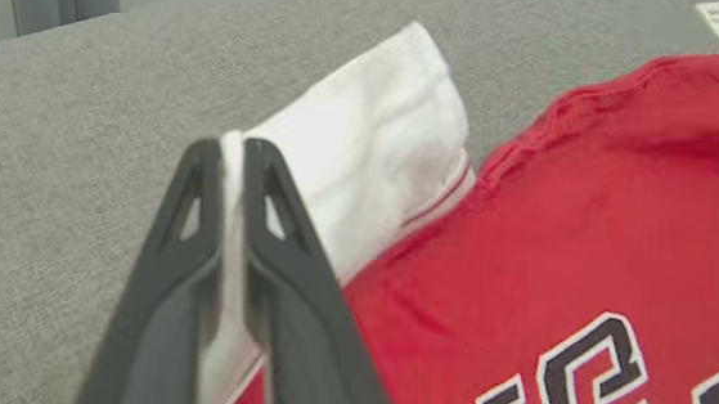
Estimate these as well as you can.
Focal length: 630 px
1. The spot at pixel 138,44 and the spot at pixel 636,359: which is further from the camera?
the spot at pixel 138,44
2. The spot at pixel 266,34 and the spot at pixel 668,5: which is further from the camera?
the spot at pixel 668,5
3. The spot at pixel 507,113 and the spot at pixel 472,301: which is further from the camera?
the spot at pixel 507,113
